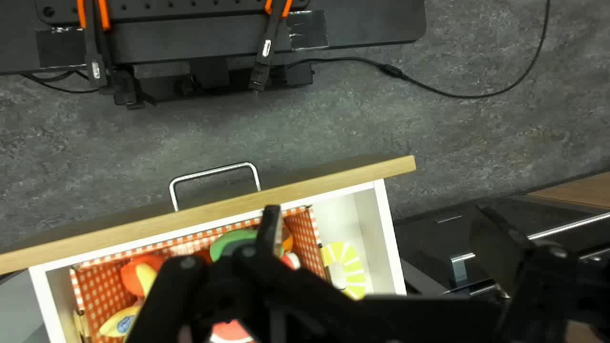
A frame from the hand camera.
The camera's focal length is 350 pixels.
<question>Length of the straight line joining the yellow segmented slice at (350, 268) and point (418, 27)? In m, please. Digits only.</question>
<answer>0.344</answer>
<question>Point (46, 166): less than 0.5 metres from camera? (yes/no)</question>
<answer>No</answer>
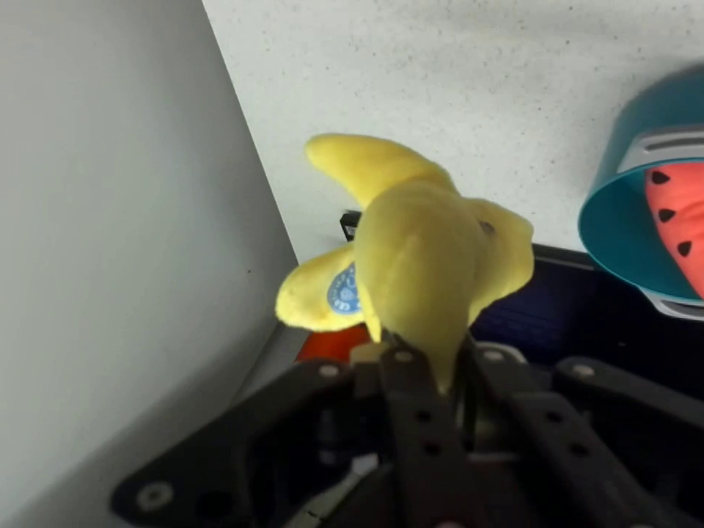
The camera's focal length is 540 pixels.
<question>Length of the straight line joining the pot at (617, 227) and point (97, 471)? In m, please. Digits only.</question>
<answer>0.557</answer>
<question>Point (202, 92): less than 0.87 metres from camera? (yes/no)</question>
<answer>Yes</answer>
